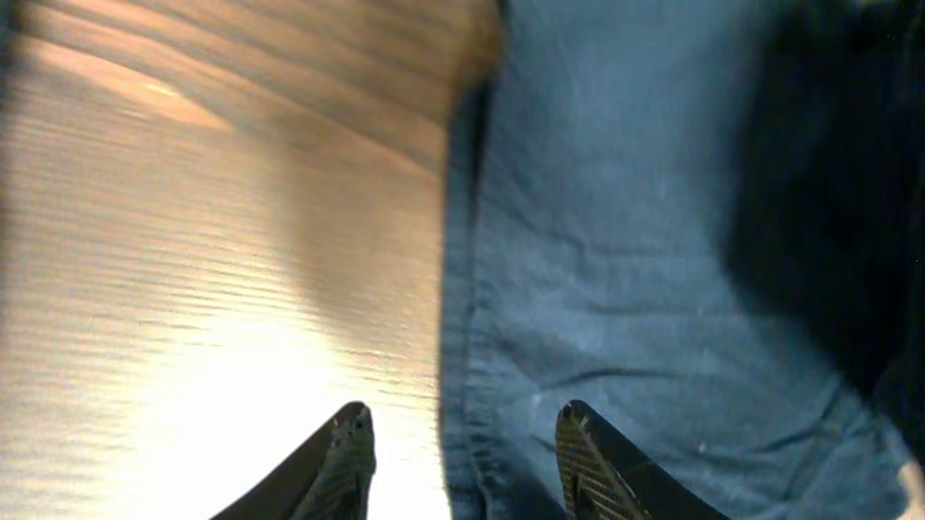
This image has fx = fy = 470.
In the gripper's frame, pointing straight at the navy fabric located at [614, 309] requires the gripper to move down.
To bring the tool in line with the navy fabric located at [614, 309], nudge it right.
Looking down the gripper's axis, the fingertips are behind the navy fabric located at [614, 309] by 4.9 in.
